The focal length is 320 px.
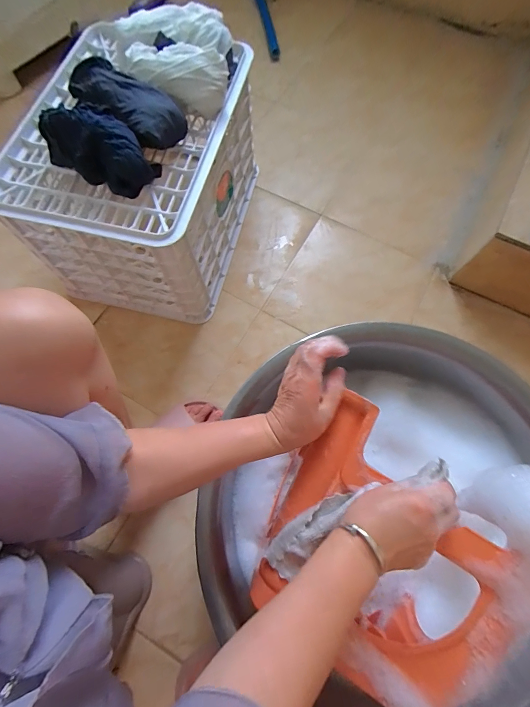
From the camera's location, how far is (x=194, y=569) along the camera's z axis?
54.8 centimetres

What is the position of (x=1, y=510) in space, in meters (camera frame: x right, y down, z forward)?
(-0.167, 0.099, 0.203)

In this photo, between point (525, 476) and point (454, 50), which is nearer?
point (525, 476)

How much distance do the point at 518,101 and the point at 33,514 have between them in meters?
1.353

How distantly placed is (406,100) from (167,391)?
111.8 centimetres

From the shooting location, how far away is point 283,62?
0.963 metres

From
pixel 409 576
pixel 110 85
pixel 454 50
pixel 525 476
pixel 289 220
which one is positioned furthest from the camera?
pixel 454 50

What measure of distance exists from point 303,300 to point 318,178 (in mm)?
357

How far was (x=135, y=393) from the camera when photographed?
2.120ft

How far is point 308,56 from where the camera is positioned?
968mm

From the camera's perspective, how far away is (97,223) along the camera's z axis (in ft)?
1.529

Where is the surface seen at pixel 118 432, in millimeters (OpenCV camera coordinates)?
(-127, 69, 279)

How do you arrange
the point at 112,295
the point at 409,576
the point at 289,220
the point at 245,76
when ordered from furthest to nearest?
the point at 289,220
the point at 112,295
the point at 245,76
the point at 409,576

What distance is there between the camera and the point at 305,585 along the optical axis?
26.7 centimetres

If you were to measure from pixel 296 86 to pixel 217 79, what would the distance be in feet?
1.952

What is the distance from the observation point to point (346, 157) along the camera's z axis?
0.867 meters

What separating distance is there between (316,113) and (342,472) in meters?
1.017

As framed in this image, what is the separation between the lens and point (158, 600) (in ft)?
1.747

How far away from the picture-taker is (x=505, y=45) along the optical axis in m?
0.986

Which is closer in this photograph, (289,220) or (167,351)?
(167,351)

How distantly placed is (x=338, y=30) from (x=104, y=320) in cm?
113.7

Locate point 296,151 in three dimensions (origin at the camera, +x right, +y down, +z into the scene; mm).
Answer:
(86, -547, 873)

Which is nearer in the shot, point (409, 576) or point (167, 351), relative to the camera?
point (409, 576)
